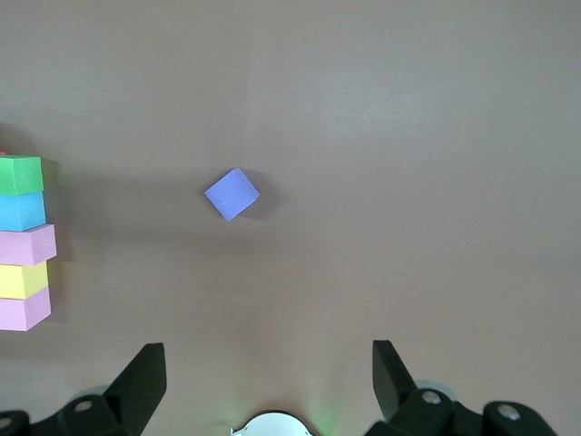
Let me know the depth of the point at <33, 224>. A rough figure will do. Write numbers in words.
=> six hundred seven millimetres
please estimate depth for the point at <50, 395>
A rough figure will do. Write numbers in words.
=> seven hundred twenty-nine millimetres
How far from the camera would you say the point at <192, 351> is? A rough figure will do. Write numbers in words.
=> six hundred ninety-seven millimetres
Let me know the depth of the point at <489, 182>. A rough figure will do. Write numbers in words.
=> six hundred five millimetres
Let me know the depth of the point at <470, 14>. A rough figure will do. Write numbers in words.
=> five hundred forty-five millimetres
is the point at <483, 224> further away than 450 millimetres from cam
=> yes
